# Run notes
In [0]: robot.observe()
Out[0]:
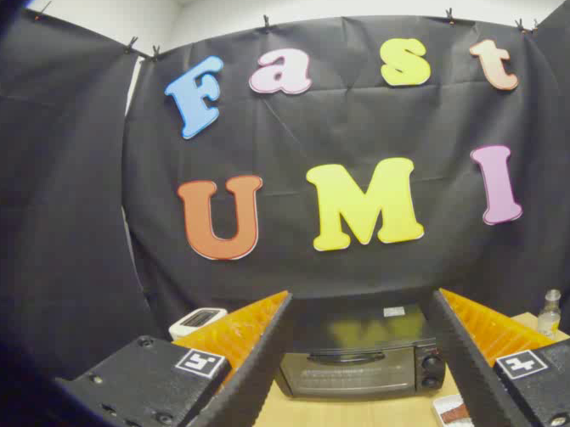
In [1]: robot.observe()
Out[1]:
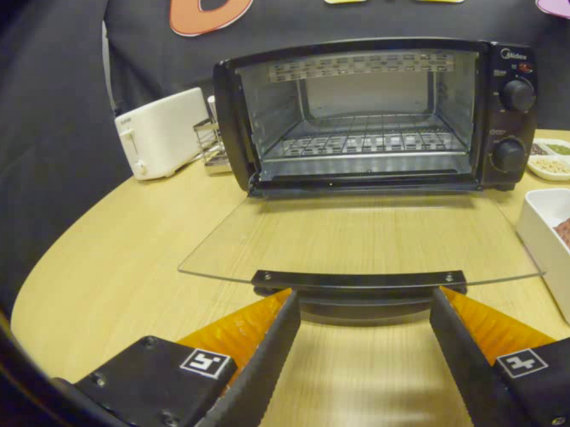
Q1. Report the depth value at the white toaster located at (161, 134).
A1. approx. 47.3 centimeters

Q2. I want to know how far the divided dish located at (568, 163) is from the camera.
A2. approx. 23.0 centimeters

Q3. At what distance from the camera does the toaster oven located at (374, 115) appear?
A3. approx. 42.9 centimeters

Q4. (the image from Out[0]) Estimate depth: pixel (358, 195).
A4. approx. 82.0 centimeters

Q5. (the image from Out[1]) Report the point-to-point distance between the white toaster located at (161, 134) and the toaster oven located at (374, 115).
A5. approx. 40.4 centimeters

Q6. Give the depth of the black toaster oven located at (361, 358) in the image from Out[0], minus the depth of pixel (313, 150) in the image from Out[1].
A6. 7.1 centimeters

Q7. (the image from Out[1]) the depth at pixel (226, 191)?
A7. approx. 41.1 centimeters

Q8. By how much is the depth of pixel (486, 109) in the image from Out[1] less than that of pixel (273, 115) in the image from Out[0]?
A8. 69.4 centimeters

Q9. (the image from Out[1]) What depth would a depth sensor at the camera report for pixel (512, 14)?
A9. approx. 29.8 centimeters

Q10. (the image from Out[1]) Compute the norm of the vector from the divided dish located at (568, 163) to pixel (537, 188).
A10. approx. 10.2 centimeters

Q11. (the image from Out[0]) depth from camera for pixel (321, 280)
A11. approx. 82.9 centimeters

